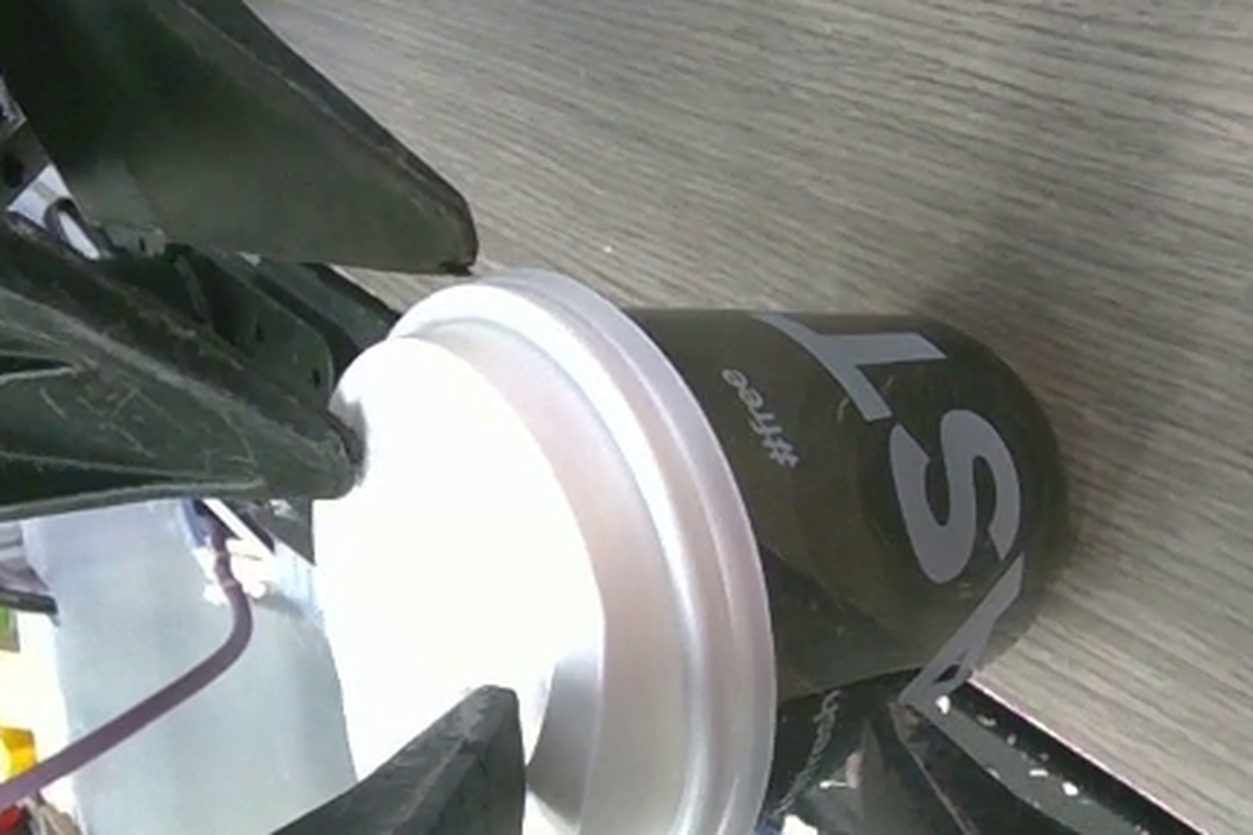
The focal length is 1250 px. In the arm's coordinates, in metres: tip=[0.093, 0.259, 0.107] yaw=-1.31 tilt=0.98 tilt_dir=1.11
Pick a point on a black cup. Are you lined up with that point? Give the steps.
Black cup: at (879, 420)
Going straight down, the gripper lands at: (690, 730)
Error right in the picture ≈ -0.013 m (measured parallel to the ground, though from here the point appears right of the landing spot)
Error up in the picture ≈ 0.030 m
Picture right, in the arm's axes = (cos(yaw), sin(yaw)) = (cos(-1.31), sin(-1.31)) = (0.258, -0.966)
Picture up, in the arm's axes = (-sin(yaw), cos(yaw)) = (0.966, 0.258)
Move = error right × picture right + error up × picture up = -0.013 × (0.258, -0.966) + 0.030 × (0.966, 0.258) = (0.026, 0.020) m
Target = tip + move = (0.093, 0.259) + (0.026, 0.020) = (0.119, 0.279) m
Length of the move = √(0.026² + 0.020²) = 0.033 m
Lined up (within 0.02 m)? 0.033 ≥ 0.02, so no
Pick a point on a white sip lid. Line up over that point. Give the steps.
White sip lid: at (538, 564)
Going straight down, the gripper lands at: (690, 730)
Error right in the picture ≈ -0.013 m
Error up in the picture ≈ 0.020 m
Picture right, in the arm's axes = (cos(yaw), sin(yaw)) = (cos(-1.31), sin(-1.31)) = (0.258, -0.966)
Picture up, in the arm's axes = (-sin(yaw), cos(yaw)) = (0.966, 0.258)
Move = error right × picture right + error up × picture up = -0.013 × (0.258, -0.966) + 0.020 × (0.966, 0.258) = (0.016, 0.018) m
Target = tip + move = (0.093, 0.259) + (0.016, 0.018) = (0.109, 0.277) m
Length of the move = √(0.016² + 0.018²) = 0.024 m
Lined up before moving (within 0.02 m)? 0.024 ≥ 0.02, so no
